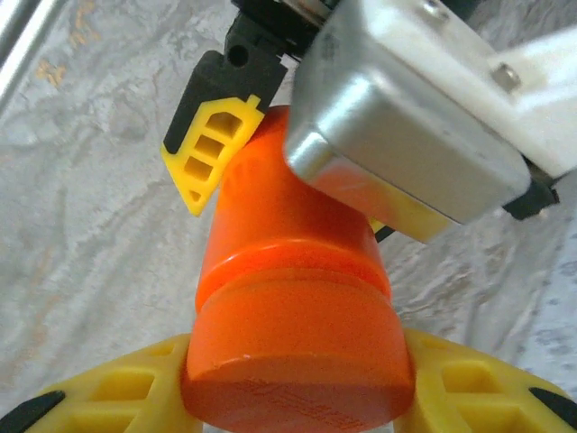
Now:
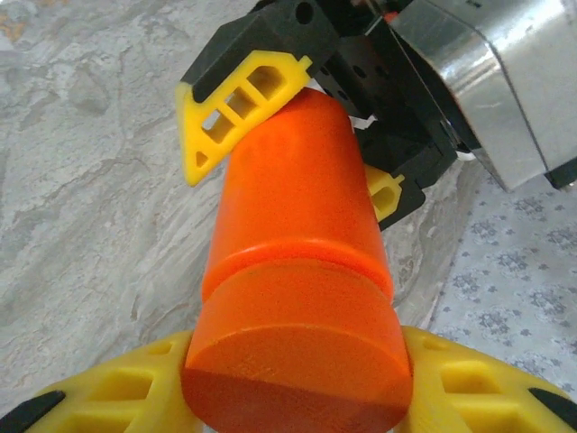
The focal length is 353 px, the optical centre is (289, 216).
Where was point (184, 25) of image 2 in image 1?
[213, 33]
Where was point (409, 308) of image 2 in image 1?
[502, 302]
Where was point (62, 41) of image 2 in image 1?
[98, 75]
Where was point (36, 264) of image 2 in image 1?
[101, 288]
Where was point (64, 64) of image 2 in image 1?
[103, 98]
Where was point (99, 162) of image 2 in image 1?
[145, 187]
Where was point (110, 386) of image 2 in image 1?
on the gripper
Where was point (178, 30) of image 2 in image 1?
[208, 39]
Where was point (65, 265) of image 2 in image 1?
[126, 287]
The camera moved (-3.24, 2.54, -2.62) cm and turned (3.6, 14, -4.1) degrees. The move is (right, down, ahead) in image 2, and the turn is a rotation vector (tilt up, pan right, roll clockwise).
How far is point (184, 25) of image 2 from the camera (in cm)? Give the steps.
Same point in image 1: (213, 33)
Lens distortion: small
With the camera's turn undone = (213, 33) rotated by (-3.6, -14, 4.1) degrees = (134, 38)
Parallax in x = 134 - 184 = -50 px
Pixels from centre = 134 - 289 = -155 px
Depth = (focal length · move right - pixels from centre · move ahead) / parallax = (353 · (-3.24) - (-155) · (-2.62)) / (-50) = (-1143.72 - 406.1) / (-50) = -1549.82 / (-50) = 31.0 cm
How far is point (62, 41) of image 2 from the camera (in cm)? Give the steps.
Same point in image 1: (98, 75)
Lens distortion: small
With the camera's turn undone = (98, 75) rotated by (-3.6, -14, 4.1) degrees = (-13, 59)
Parallax in x = -13 - 62 = -75 px
Pixels from centre = -13 - 289 = -302 px
Depth = (focal length · move right - pixels from centre · move ahead) / parallax = (353 · (-3.24) - (-302) · (-2.62)) / (-75) = (-1143.72 - 791.24) / (-75) = -1934.96 / (-75) = 25.8 cm
